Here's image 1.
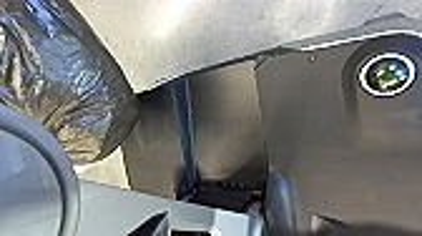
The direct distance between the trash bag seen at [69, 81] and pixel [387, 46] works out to 43.2 centimetres.
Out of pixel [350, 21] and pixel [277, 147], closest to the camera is pixel [277, 147].
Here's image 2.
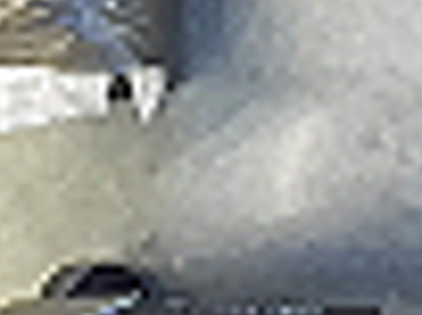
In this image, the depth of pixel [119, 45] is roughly 64.6 centimetres.
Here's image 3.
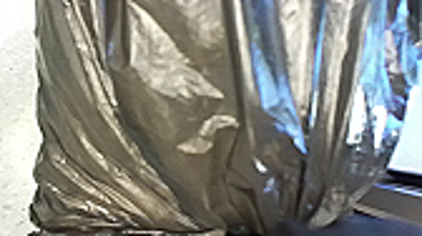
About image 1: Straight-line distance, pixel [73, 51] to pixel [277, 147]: 34.5 centimetres.
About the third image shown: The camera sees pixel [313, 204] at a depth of 13.9 centimetres.
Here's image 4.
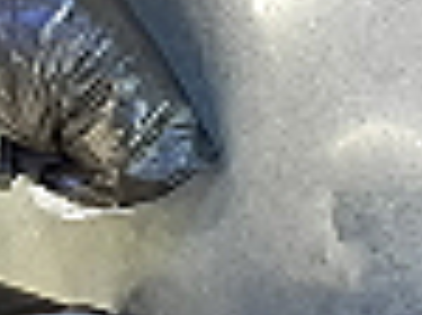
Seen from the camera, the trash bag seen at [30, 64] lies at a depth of 48.7 centimetres.
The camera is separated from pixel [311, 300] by 47.3 centimetres.
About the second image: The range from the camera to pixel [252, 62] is 73.0 centimetres.
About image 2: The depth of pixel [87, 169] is 89.8 centimetres.
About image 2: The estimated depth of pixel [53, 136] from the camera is 92.5 centimetres.
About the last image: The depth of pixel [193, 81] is 55.8 centimetres.
